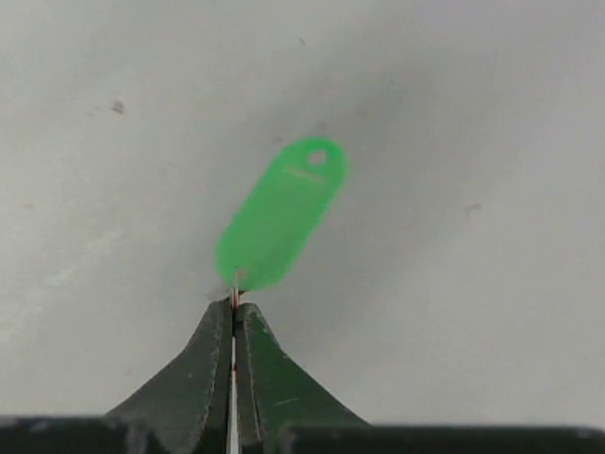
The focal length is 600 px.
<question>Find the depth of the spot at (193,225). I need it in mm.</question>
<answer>Around 215 millimetres.</answer>
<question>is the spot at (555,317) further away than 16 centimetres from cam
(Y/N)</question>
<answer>Y.</answer>
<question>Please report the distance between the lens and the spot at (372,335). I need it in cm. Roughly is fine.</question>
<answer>Roughly 23 centimetres.</answer>
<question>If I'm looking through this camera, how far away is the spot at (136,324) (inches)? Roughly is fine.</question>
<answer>It's about 8 inches away.</answer>
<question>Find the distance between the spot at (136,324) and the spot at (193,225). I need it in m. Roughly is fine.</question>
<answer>0.04 metres</answer>
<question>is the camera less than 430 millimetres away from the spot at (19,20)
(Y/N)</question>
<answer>Y.</answer>
